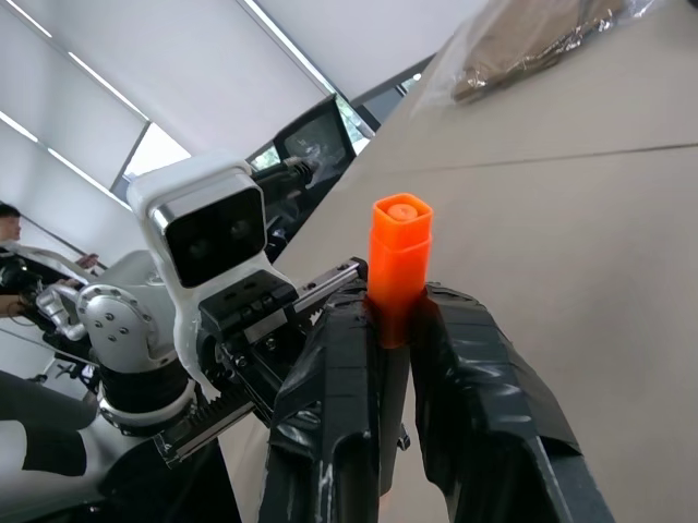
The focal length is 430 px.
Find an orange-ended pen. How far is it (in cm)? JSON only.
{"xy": [400, 233], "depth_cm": 8.0}
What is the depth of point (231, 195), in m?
0.168
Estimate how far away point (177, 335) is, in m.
0.194
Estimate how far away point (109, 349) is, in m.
0.267
